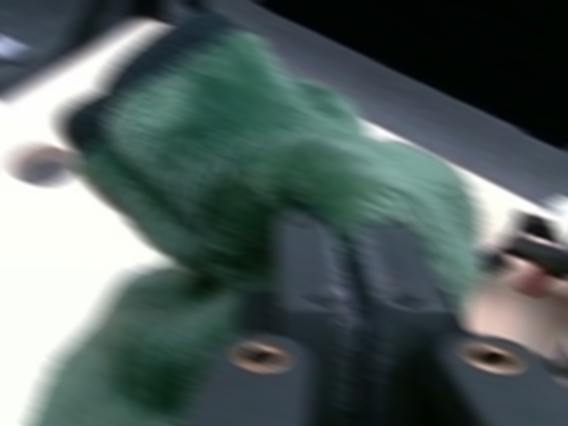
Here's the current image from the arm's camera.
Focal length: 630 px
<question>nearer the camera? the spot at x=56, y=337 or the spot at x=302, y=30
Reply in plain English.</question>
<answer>Between the spot at x=56, y=337 and the spot at x=302, y=30, the one closer to the camera is the spot at x=56, y=337.</answer>
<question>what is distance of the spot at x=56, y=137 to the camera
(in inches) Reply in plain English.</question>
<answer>The spot at x=56, y=137 lies at roughly 21.7 in from the camera.</answer>
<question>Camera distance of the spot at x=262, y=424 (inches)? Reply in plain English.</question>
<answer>The range from the camera to the spot at x=262, y=424 is 2.4 in.</answer>
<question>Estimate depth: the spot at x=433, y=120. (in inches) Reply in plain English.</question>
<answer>By my estimate, the spot at x=433, y=120 is 66.0 in from the camera.</answer>
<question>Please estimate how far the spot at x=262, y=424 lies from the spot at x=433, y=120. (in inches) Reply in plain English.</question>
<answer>Measured point to point, the spot at x=262, y=424 and the spot at x=433, y=120 are 66.4 in apart.</answer>
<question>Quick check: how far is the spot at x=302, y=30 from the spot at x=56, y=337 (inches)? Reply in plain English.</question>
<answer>A straight line from the spot at x=302, y=30 to the spot at x=56, y=337 would be 62.5 in long.</answer>
